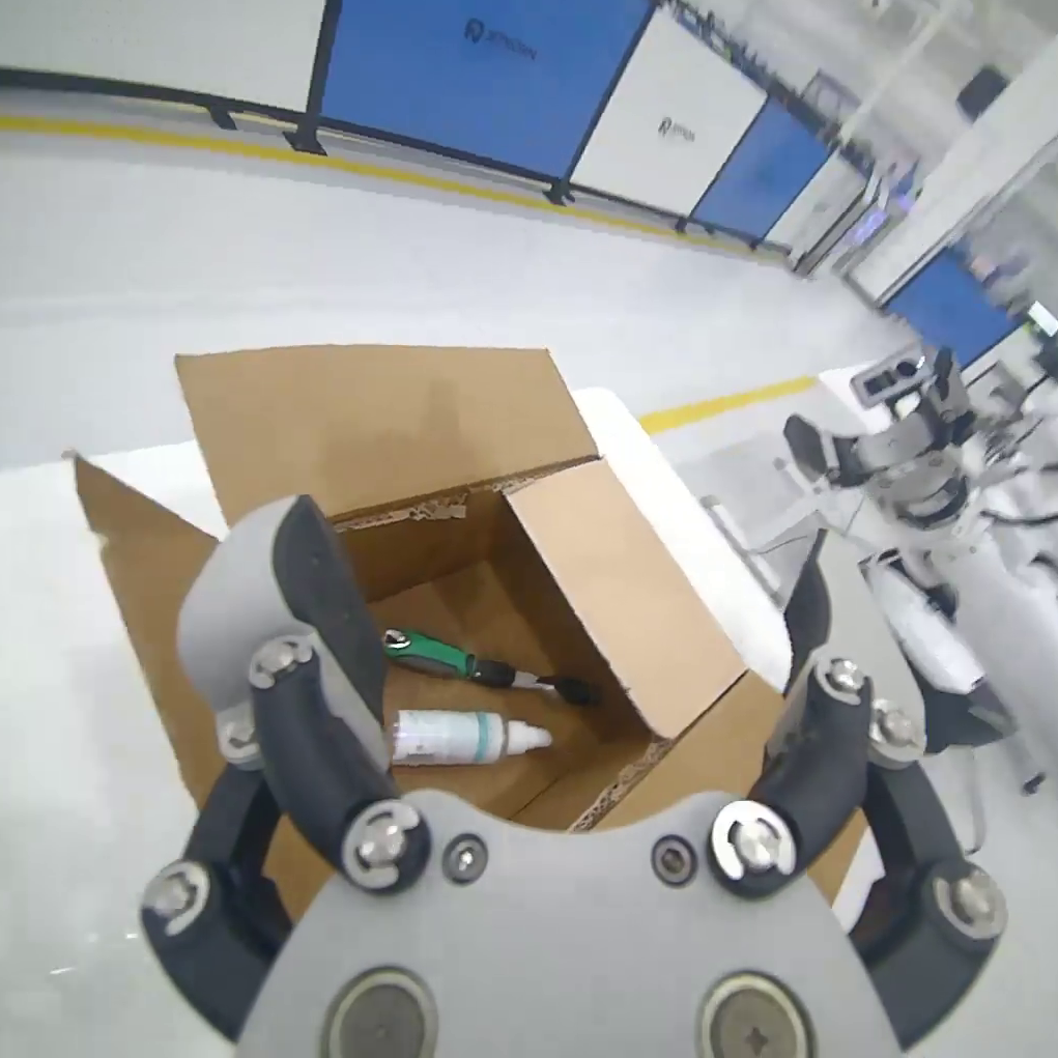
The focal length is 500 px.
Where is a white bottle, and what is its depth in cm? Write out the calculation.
Pixel: (427, 737)
Edge pixels: (470, 712), (470, 763)
Apparent size = 763 - 712 = 51 px
True size ≈ 3.8 cm
Distance from the camera = focal length · true size / apparent size = 500 · 3.8 / 51 = 37.3 cm
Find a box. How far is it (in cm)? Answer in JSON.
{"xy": [459, 475], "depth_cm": 36.8}
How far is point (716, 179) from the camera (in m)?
3.491
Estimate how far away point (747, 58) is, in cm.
267.9
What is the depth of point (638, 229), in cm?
339.5
